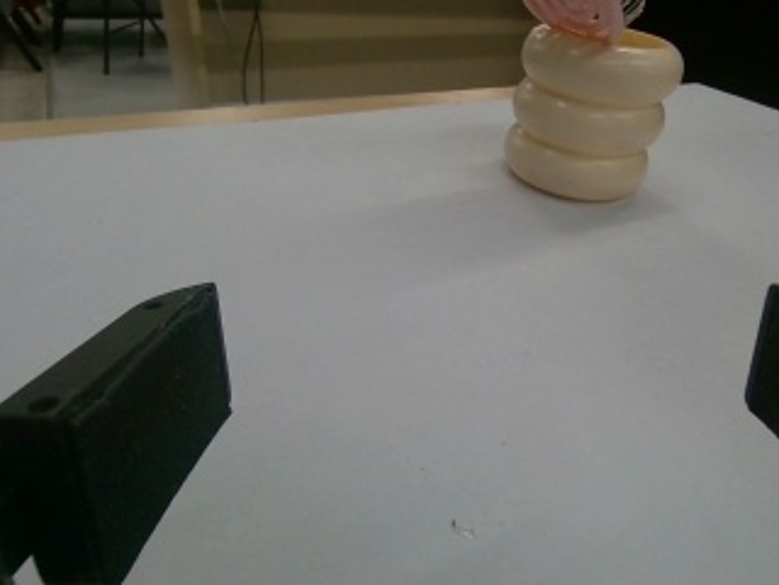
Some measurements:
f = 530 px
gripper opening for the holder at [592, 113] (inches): 3.9
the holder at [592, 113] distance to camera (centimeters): 32.8
